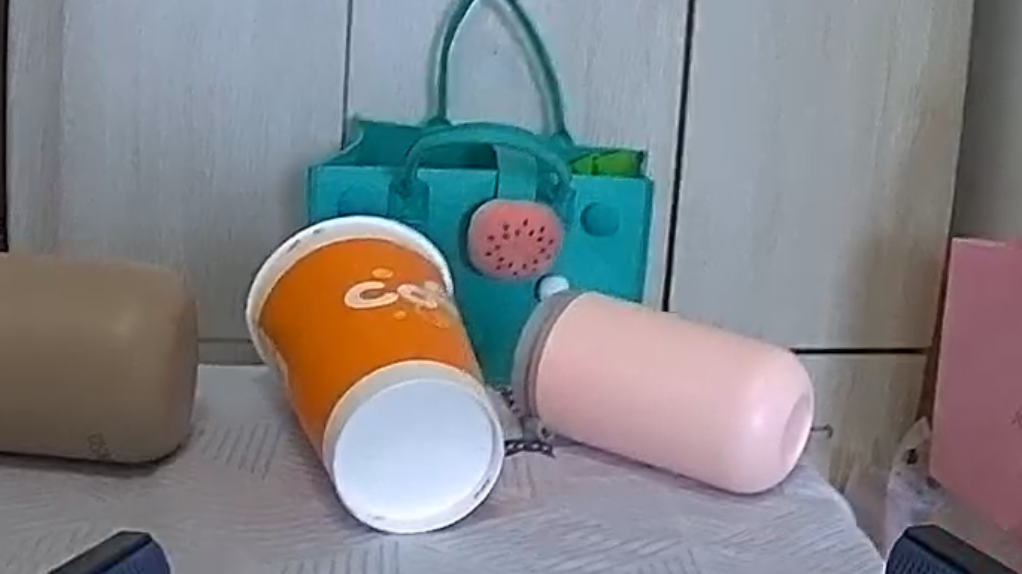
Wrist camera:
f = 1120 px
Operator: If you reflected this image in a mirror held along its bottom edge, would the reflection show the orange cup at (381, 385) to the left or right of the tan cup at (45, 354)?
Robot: Right.
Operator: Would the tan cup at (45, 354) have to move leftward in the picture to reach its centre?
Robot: No.
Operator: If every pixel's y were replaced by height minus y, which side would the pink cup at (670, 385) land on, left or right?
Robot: Right.
